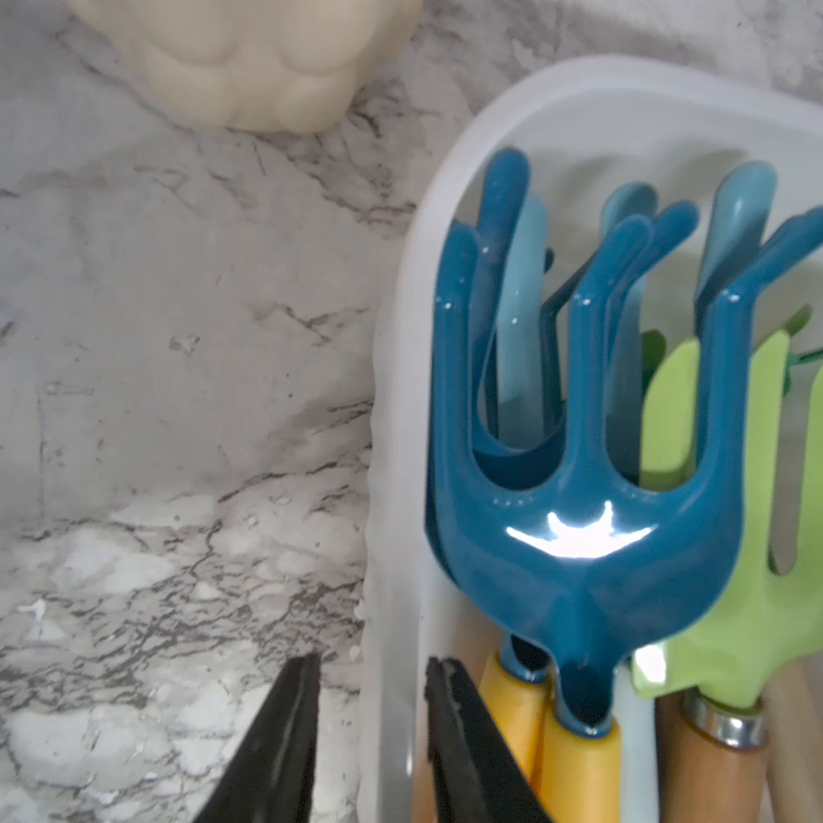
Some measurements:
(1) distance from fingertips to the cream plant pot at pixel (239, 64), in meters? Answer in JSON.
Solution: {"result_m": 0.126}
